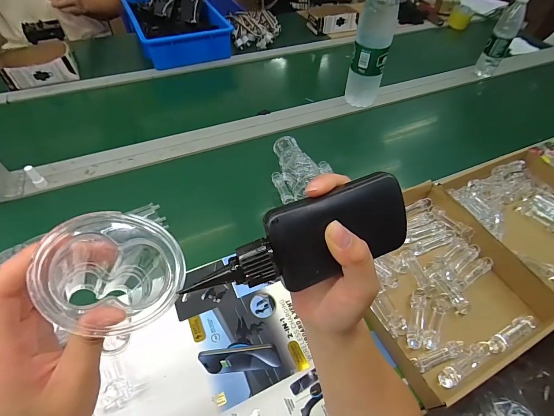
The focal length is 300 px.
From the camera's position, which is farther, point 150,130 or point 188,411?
point 150,130

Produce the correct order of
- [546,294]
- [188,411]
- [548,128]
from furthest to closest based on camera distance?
1. [548,128]
2. [546,294]
3. [188,411]

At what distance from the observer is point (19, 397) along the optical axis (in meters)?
0.161

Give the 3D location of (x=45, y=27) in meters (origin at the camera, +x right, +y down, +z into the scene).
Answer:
(-0.710, -0.552, 0.994)

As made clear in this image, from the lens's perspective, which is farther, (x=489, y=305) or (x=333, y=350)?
(x=489, y=305)

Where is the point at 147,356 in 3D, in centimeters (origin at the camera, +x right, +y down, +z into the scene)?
(-18.2, 21.1, 43.2)

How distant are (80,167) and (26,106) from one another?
0.781m

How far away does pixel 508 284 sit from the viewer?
1.630 feet

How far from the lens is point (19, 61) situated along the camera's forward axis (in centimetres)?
92.0

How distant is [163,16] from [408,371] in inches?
48.33

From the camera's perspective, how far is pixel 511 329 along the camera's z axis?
1.468 ft

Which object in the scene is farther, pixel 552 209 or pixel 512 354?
pixel 552 209

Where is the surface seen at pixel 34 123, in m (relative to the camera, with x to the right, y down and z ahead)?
(-0.943, -0.327, 1.250)

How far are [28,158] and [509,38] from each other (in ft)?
5.834

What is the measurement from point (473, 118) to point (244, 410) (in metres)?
1.216

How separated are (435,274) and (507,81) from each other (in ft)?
3.131

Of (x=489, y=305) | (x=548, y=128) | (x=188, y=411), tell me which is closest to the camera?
(x=188, y=411)

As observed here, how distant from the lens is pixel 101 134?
1.501 m

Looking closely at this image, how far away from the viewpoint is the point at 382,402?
281 millimetres

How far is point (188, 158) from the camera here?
725 mm

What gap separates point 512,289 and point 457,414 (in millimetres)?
464

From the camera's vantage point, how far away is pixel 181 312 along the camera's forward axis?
475mm

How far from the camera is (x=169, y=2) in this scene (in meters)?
1.064
